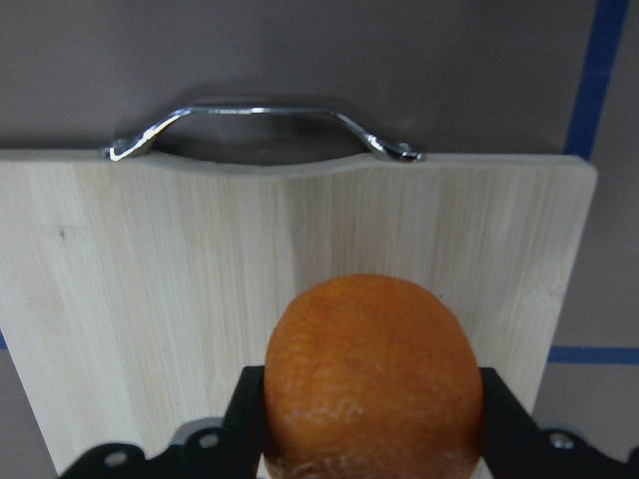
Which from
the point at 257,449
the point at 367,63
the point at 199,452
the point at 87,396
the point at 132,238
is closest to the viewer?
the point at 199,452

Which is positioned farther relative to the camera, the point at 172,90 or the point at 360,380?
the point at 172,90

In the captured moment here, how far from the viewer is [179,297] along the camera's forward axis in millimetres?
194

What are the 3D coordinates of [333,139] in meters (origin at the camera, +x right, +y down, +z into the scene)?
(0.004, -0.038, 0.170)

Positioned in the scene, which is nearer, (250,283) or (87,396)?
(250,283)

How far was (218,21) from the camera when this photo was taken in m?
0.156

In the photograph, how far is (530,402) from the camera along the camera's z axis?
0.683 ft

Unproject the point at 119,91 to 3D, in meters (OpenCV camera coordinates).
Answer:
(-0.074, -0.055, 0.169)

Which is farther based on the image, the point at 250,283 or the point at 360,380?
the point at 250,283

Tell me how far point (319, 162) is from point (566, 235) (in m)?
0.095

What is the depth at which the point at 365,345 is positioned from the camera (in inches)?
5.13

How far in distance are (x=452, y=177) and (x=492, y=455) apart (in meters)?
0.090

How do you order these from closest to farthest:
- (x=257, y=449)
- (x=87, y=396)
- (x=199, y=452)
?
(x=199, y=452) < (x=257, y=449) < (x=87, y=396)

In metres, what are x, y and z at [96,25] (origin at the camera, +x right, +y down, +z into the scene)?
(-0.078, -0.074, 0.159)

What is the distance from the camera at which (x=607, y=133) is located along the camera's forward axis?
0.164 m

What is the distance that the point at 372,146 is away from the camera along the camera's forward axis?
167 mm

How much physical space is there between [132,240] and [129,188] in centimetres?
2.2

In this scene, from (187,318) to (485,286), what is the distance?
124 millimetres

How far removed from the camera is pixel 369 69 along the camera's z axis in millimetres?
159

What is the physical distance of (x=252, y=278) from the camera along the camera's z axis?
0.187 metres

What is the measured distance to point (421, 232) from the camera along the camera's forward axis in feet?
0.567

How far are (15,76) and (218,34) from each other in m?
0.078

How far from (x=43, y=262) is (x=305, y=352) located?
0.419 ft
